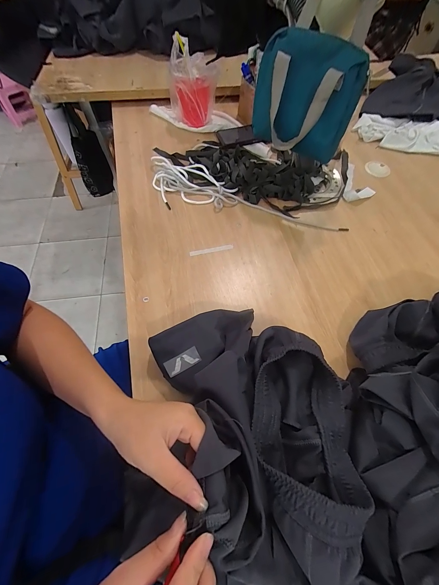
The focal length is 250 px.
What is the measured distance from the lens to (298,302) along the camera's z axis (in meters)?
0.499

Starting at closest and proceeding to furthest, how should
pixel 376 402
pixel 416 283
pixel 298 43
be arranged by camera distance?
pixel 376 402 < pixel 298 43 < pixel 416 283

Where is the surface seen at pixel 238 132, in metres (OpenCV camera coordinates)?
(0.057, -0.482, 0.757)

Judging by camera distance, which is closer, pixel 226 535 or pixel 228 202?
pixel 226 535

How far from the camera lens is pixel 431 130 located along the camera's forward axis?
2.385 feet

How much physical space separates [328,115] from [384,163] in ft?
1.243

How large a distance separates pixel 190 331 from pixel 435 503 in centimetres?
35.6

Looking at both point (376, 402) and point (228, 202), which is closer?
point (376, 402)

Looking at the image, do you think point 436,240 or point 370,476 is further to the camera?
point 436,240

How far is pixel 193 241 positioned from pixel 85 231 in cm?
134.1

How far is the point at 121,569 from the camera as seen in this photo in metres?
0.193

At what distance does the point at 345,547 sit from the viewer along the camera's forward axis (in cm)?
24.8

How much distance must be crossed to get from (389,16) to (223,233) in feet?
4.368

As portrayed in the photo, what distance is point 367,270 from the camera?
1.753 feet

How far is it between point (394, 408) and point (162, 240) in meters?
0.512

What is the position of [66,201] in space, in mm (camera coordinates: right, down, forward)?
(-1048, -627, 1721)

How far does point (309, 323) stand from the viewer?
47.9 cm

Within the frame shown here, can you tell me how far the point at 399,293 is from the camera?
50.7 centimetres

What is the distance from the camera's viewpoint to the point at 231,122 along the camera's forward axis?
779 mm

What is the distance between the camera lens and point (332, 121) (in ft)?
1.493

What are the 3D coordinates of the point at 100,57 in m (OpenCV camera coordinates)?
(-0.419, -0.826, 0.883)

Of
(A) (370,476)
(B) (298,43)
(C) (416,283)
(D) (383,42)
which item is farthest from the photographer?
(D) (383,42)

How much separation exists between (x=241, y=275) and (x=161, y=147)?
0.483m
